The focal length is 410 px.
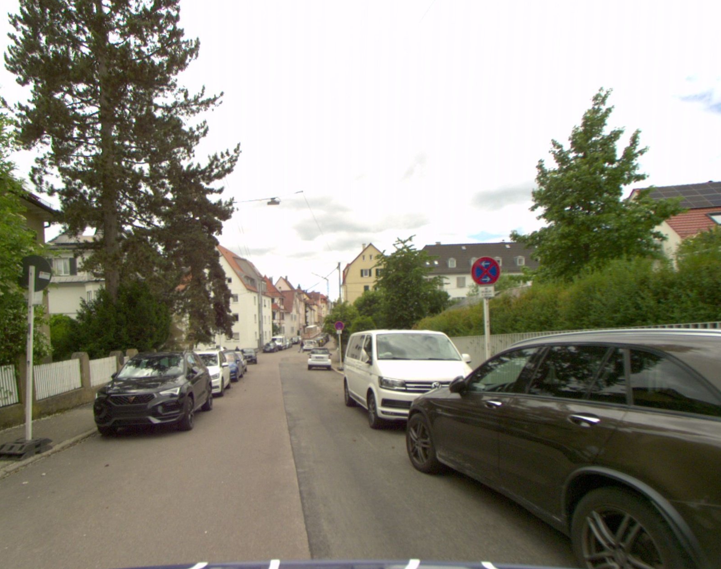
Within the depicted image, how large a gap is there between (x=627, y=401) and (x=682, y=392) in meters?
0.27

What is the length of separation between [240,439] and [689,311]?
7.28 meters

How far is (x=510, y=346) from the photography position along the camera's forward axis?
11.3m

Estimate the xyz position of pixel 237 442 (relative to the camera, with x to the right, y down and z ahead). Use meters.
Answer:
(-2.26, 2.85, 6.91)

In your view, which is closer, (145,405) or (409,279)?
(145,405)

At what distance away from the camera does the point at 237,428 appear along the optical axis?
8.14m

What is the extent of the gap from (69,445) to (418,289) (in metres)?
38.3

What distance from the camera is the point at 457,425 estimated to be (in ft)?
13.9

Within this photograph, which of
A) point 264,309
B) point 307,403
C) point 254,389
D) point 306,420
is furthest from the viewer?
point 264,309

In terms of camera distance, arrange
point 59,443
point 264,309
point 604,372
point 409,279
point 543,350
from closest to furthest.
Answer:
point 604,372
point 59,443
point 543,350
point 409,279
point 264,309

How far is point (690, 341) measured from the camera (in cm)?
707

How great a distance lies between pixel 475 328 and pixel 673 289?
6.16 meters

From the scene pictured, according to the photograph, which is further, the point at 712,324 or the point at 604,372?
the point at 712,324

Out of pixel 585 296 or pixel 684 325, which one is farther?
pixel 585 296

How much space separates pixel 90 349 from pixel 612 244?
721 inches

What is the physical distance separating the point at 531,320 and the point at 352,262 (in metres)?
69.6

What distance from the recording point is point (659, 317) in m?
7.49

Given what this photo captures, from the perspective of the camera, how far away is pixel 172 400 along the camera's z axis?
23.1ft

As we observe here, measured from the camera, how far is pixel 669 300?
24.6 feet

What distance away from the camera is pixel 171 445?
668 centimetres

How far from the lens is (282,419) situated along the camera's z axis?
9.04 metres

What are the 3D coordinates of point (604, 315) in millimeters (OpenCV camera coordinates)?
(4129, 638, 8320)

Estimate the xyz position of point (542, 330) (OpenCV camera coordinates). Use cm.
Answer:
(397, 114, 1041)
